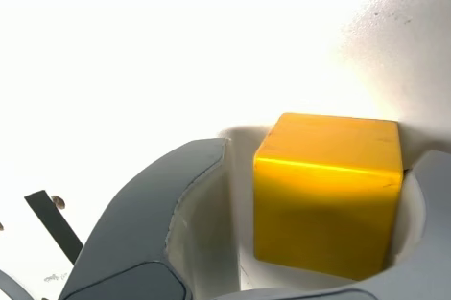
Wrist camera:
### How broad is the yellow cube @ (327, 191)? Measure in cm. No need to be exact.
Around 4cm

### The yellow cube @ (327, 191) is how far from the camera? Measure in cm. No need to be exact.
Around 10cm

